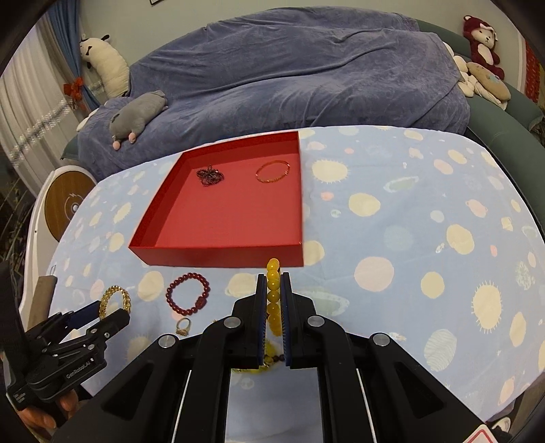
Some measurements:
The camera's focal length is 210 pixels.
direct distance the blue-grey cover near (290, 78)–the grey plush toy near (136, 116) = 849 mm
dist the light blue cloth near (409, 239) to the surface at (239, 293) = 223 mm
the surface at (239, 293) depth (from camera) = 237 mm
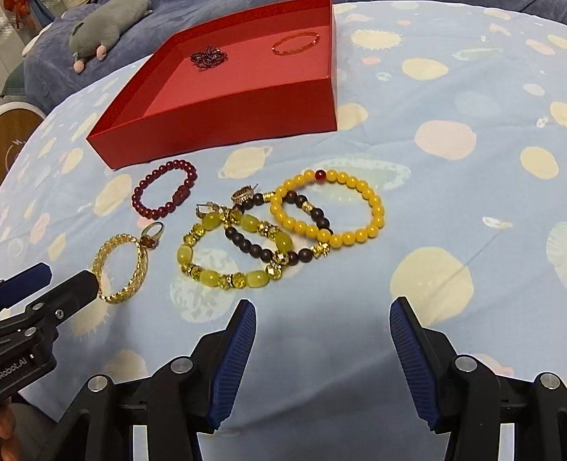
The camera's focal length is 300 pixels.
direct distance the surface at (429, 42)–the red box near (224, 121) = 255 mm
dist the surface at (370, 173) to the surface at (536, 384) = 163 mm
the surface at (536, 384) depth (from camera) = 52 mm
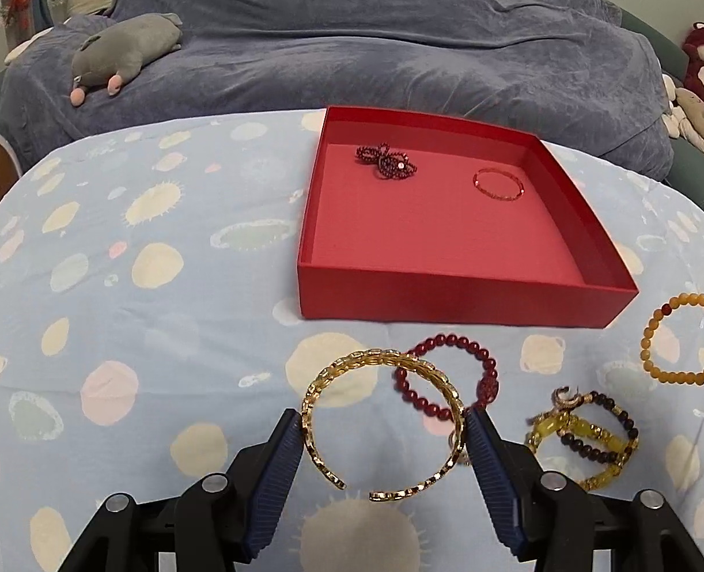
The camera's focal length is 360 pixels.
direct distance the surface at (343, 207)–the red tray near (462, 299) = 142 mm
dist the surface at (498, 421) to the surface at (306, 123) = 394 mm
the red tray near (462, 299) depth (from camera) = 208 mm
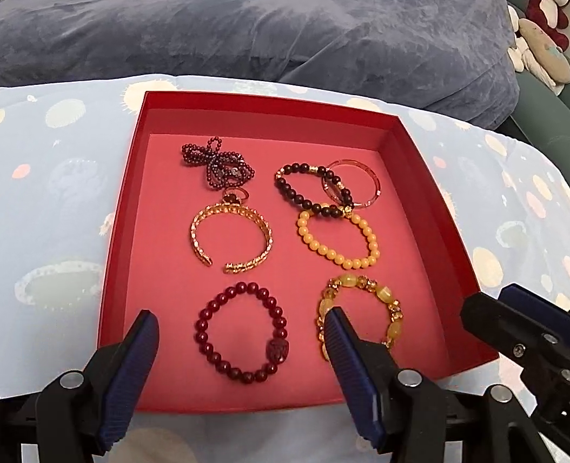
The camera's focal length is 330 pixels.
direct distance the surface at (184, 65)–the surface at (254, 162) = 537 mm
dist the gold cuff near (228, 206) to the surface at (198, 186) = 33 mm
the gold cuff near (228, 206) depth (from camera) = 249 mm
